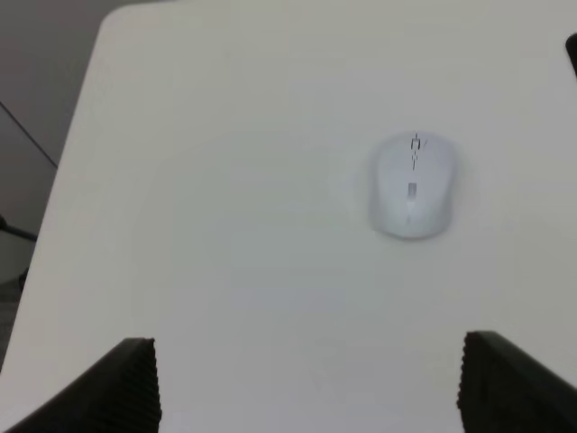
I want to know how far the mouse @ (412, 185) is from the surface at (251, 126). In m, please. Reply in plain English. The surface at (251, 126) lies at a distance from the mouse @ (412, 185) of about 0.161 meters.
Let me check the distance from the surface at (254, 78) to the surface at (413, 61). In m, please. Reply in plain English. Measured in 3D, the distance from the surface at (254, 78) to the surface at (413, 61) is 0.154 meters.
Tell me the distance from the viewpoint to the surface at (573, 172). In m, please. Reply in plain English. The camera is separated from the surface at (573, 172) by 0.444 meters.
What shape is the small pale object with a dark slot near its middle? It is a rounded oval shape.
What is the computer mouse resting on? The mouse is resting on a plain white surface.
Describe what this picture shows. A white computer mouse sits on a plain white tabletop, with two dark gripper tips visible at the bottom corners.
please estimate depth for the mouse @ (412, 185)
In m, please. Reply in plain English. The camera is separated from the mouse @ (412, 185) by 0.441 meters.
